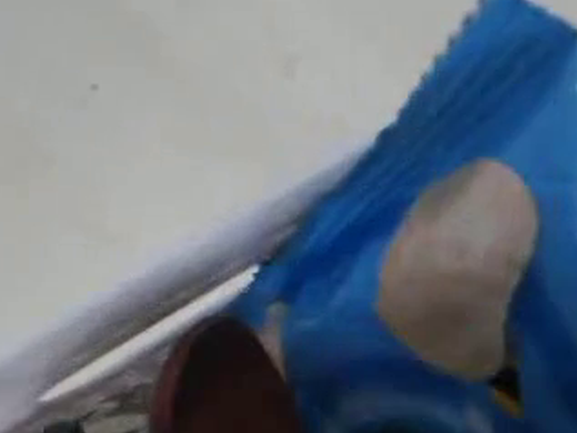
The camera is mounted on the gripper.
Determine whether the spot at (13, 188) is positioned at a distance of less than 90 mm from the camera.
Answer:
nope
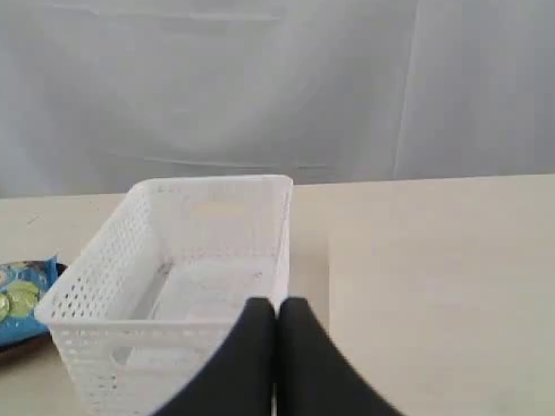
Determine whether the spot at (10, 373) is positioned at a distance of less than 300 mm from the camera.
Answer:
nope
